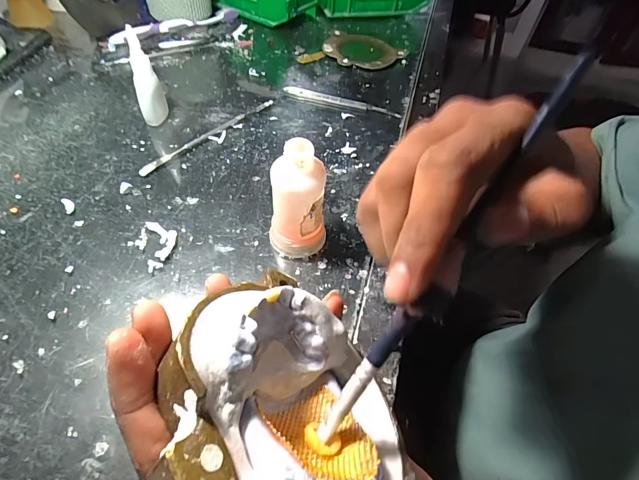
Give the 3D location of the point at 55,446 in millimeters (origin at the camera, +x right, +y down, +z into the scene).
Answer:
(-142, 111, 197)

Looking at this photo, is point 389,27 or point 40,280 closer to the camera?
point 40,280

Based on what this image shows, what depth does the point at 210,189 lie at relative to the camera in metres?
0.33

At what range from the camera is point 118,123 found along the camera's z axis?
1.236 feet

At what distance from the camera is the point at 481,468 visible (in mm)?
262

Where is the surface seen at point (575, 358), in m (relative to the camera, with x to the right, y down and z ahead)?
(0.152, 0.070, 0.216)

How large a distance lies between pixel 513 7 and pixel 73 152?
6.316 feet

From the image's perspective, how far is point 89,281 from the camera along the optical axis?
259 mm

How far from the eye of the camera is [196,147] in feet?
1.17

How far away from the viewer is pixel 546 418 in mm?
230

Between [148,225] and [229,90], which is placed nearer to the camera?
[148,225]

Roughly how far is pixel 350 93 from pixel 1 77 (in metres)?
0.39

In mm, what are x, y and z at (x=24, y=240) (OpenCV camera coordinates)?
(-225, 0, 280)

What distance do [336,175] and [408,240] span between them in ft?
0.75

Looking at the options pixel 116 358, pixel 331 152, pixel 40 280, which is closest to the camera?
pixel 116 358

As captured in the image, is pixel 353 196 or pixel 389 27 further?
pixel 389 27

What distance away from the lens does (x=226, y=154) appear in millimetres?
353

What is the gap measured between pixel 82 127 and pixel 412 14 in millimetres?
509

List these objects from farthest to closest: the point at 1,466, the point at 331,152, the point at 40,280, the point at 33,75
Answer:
the point at 33,75 → the point at 331,152 → the point at 40,280 → the point at 1,466

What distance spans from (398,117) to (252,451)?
14.62 inches

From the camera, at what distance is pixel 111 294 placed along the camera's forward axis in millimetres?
255

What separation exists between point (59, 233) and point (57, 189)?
5.1 centimetres

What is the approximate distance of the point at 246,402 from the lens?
13.1 cm
